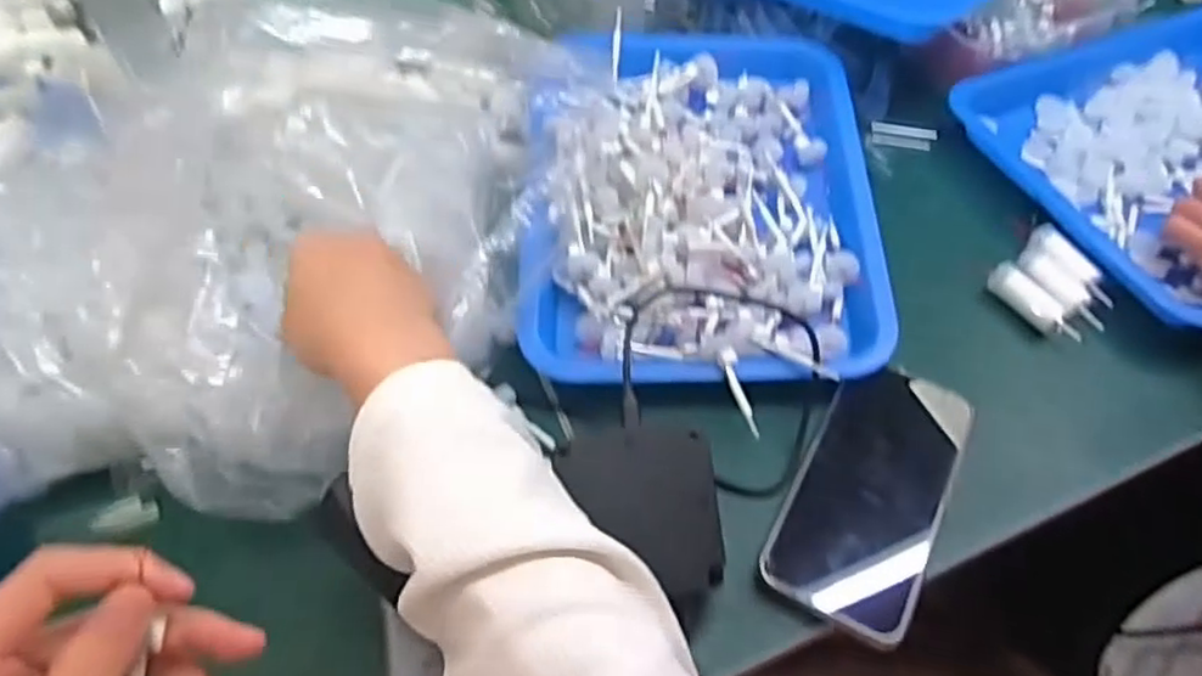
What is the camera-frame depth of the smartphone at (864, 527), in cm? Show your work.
Edges: (930, 381), (820, 620)
Physical span across the view ≈ 14.3 cm
Apparent span = √((930 - 820)² + (620 - 381)²) = 263 px
Focal length ≈ 810 px
Depth = focal length × physical span / apparent span = 810 × 14.3 / 263 = 44.0 cm
